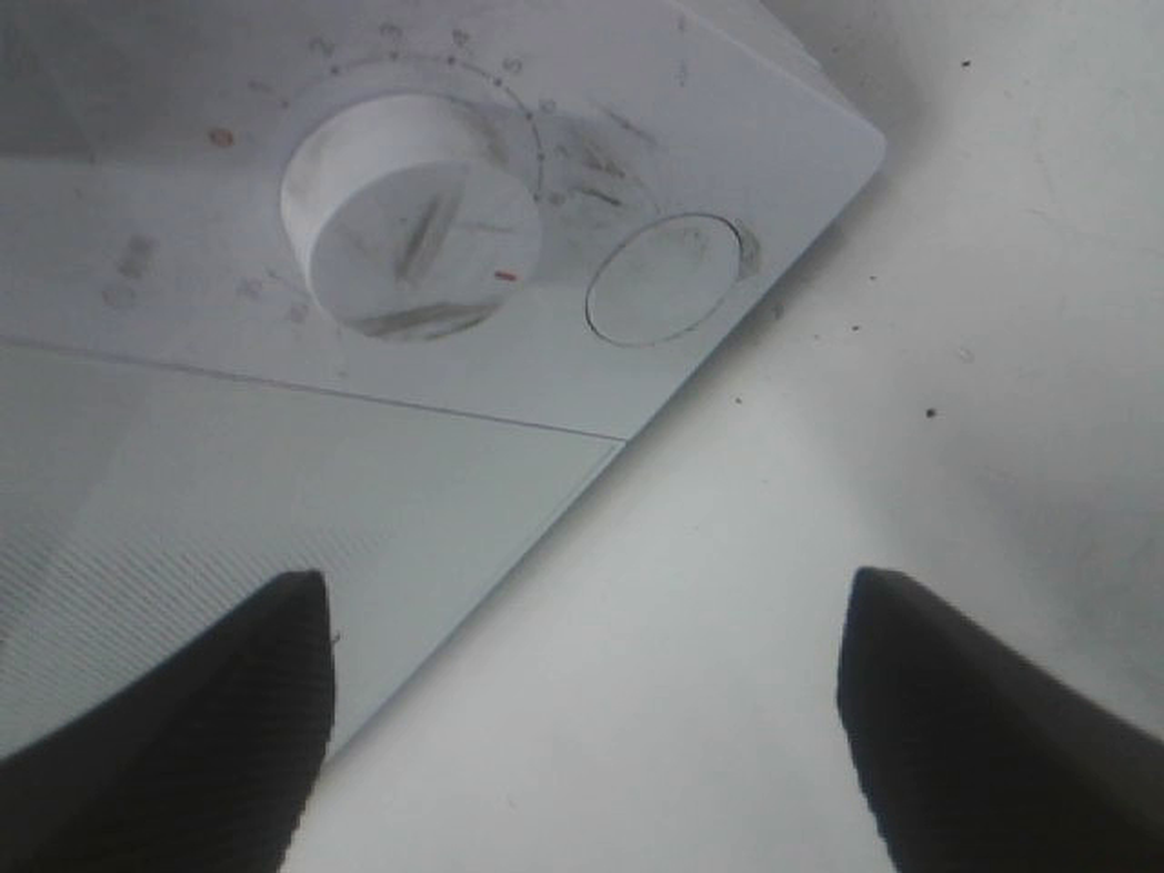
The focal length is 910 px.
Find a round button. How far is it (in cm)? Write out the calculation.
Location: (668, 277)
Edge pixels: (599, 334), (732, 227)
Size in pixels = sqrt((732 - 599)^2 + (334 - 227)^2) = 171 px
True size: about 3.3 cm
Depth = focal length * true size / size in pixels = 910 * 3.3 / 171 = 17.6 cm
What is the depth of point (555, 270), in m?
0.163
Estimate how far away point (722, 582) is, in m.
0.212
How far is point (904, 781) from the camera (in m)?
0.102
